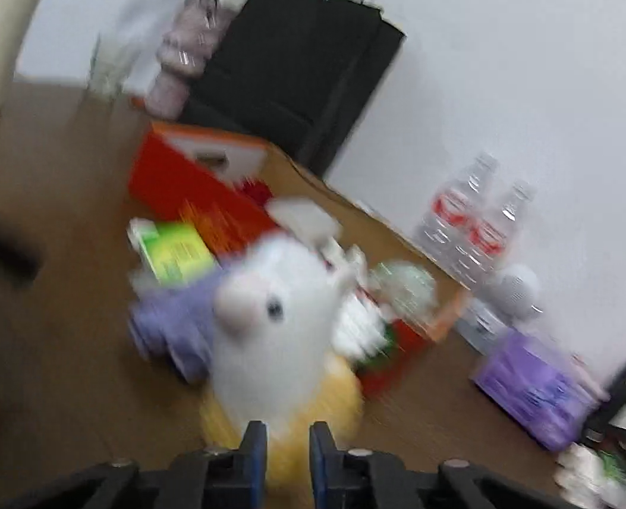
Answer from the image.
Along the viewing direction, how far away is the purple pack near (536,393)?
A: 8.7 in B: 16.9 in
B
Please report the distance between the lens and point (157,386).
A: 14.7 in B: 9.4 in C: 35.9 in D: 22.9 in
B
Let me know the depth of point (556,259).
A: 5.4 in B: 23.0 in C: 8.8 in D: 14.2 in
B
Tell which is farther away: point (296,330) or point (480,42).
A: point (296,330) B: point (480,42)
B
Is point (109,184) more remote from the camera than point (594,253)?
A: No B: Yes
A
what is distance of point (189,382) to the camera
A: 20.4 in B: 10.0 in C: 4.9 in
B
